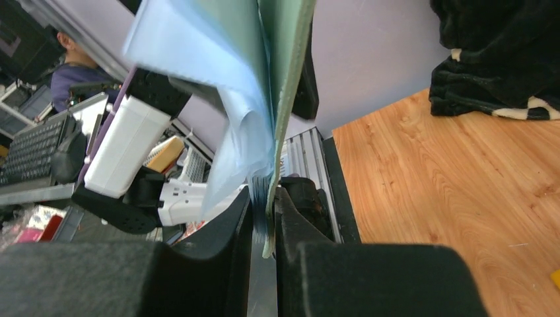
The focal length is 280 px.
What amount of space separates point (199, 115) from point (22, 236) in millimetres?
3151

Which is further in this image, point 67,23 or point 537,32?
point 67,23

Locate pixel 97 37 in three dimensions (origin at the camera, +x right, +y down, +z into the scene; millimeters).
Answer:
(-368, -243, 575)

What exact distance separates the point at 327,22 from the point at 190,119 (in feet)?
1.33

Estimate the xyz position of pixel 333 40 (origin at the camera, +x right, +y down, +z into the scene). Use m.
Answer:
(0.120, -0.250, 0.609)

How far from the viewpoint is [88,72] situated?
112.6 cm

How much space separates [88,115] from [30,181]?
0.621 feet

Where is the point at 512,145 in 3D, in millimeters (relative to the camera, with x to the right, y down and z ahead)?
(402, -19, 480)

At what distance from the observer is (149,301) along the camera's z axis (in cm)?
3.4

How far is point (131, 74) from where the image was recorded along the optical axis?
283 millimetres

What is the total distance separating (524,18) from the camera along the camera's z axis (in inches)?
15.54

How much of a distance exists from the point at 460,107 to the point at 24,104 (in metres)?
4.54

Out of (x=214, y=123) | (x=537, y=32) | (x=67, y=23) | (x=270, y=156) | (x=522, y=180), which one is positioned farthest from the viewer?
(x=214, y=123)

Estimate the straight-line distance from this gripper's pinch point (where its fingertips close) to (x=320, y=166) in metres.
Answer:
0.54

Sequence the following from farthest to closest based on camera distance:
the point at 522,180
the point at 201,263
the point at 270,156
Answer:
the point at 522,180 > the point at 270,156 > the point at 201,263

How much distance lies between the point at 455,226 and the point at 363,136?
283 mm

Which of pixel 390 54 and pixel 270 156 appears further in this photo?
pixel 390 54

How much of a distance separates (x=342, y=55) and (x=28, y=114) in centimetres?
423.4

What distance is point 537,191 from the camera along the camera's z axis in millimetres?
421

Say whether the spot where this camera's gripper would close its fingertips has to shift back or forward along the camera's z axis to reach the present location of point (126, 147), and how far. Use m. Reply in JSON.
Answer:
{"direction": "forward", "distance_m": 0.191}

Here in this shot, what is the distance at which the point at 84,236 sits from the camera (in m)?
2.82

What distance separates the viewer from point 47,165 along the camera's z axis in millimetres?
525

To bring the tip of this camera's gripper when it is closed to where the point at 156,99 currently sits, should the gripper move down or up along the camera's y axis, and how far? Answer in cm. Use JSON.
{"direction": "up", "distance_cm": 8.0}

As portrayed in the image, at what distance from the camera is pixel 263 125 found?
113 millimetres

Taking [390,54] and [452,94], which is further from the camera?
[390,54]

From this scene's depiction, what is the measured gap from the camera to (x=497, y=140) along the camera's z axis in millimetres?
498

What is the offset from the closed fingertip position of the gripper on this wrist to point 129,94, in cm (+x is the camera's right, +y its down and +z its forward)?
(-14.9, -8.5, 14.5)
